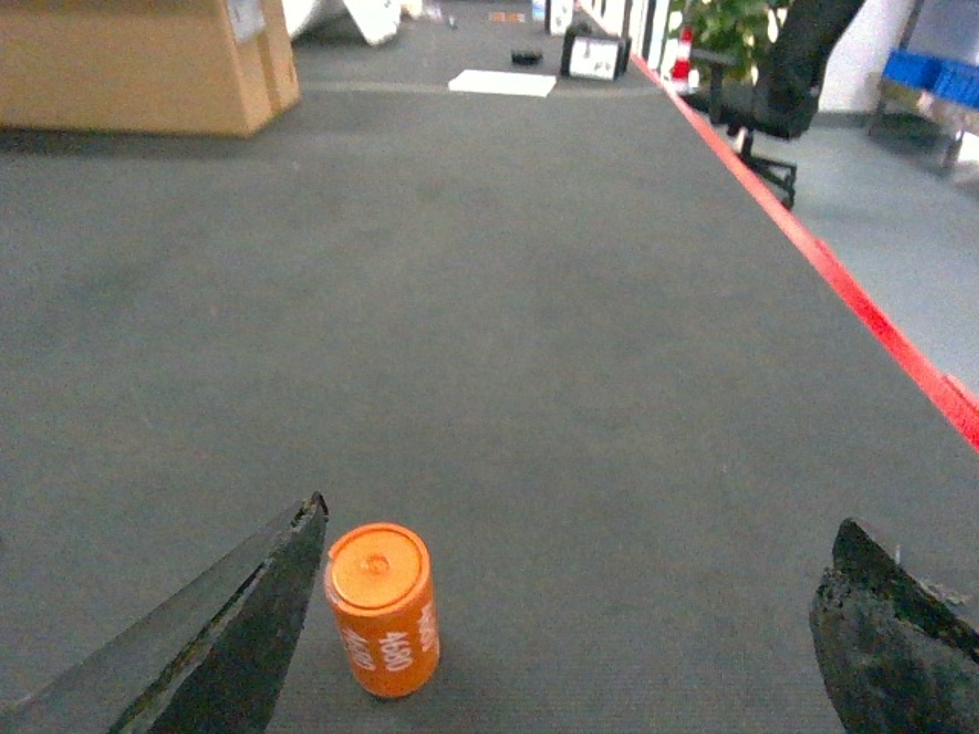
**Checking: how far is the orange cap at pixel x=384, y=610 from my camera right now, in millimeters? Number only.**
246

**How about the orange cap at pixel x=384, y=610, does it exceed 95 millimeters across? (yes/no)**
No

